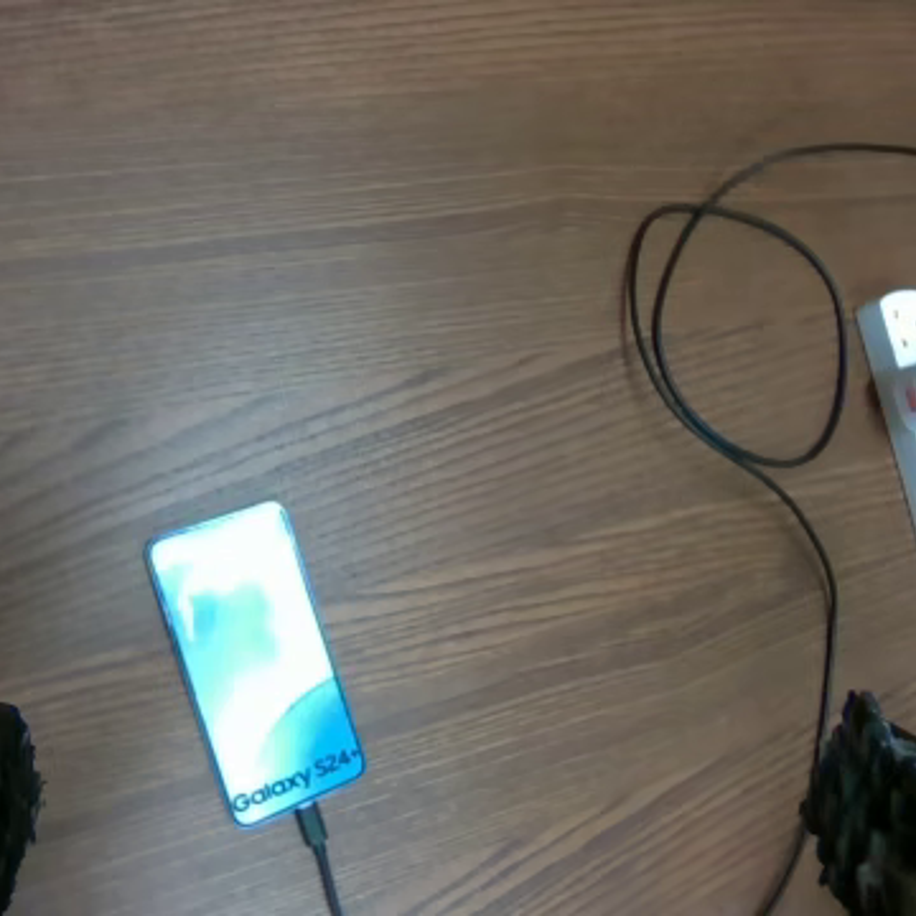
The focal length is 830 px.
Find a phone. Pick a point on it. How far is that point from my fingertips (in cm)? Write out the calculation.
Where the fingertips would meet: pixel (431, 752), depth ≈ 9.5 cm
Phone: pixel (225, 563), depth ≈ 44.1 cm
Ahead = object depth - fingertip depth = 44.1 - 9.5 = 34.6 cm
Right of the fingertips ≈ -11.4 cm
Down from the fingertips ≈ 2.2 cm
Distance = sqrt(ahead^2 + right^2 + down^2) = sqrt(34.6^2 + (-11.4)^2 + 2.2^2) = 36.5 cm
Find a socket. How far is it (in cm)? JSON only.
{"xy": [904, 339], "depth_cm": 62.0}
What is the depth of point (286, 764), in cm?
43.8
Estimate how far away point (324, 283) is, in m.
0.492
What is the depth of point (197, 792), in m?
0.429
